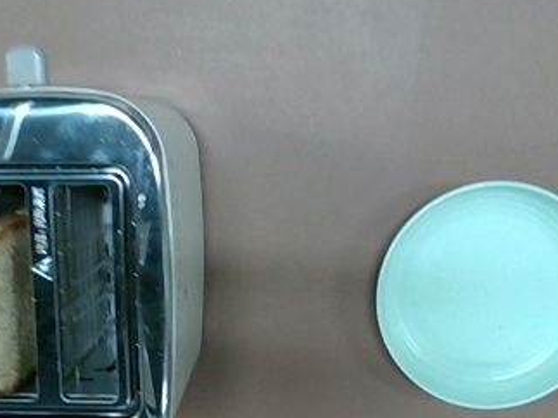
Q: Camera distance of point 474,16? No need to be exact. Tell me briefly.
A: Relative to the camera, point 474,16 sits at a depth of 56 centimetres.
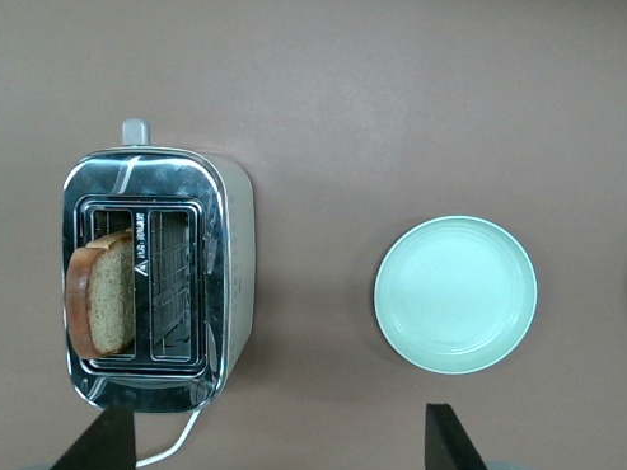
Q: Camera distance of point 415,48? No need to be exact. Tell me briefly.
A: Relative to the camera, point 415,48 sits at a depth of 59 centimetres.
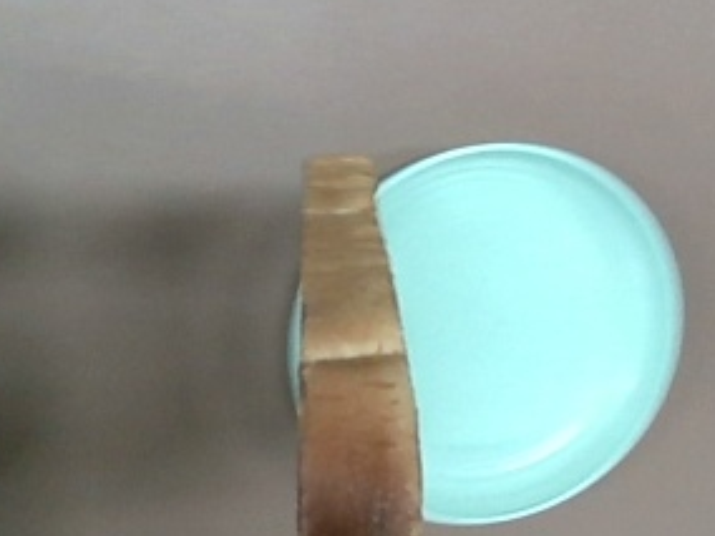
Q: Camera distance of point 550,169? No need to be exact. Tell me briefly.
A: Relative to the camera, point 550,169 sits at a depth of 48 centimetres.
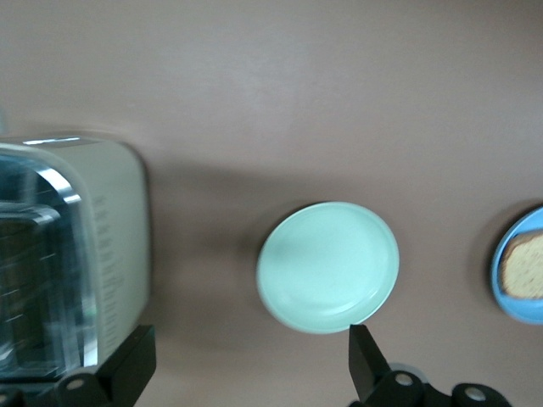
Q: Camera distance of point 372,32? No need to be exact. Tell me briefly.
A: Relative to the camera, point 372,32 sits at a depth of 41 centimetres.
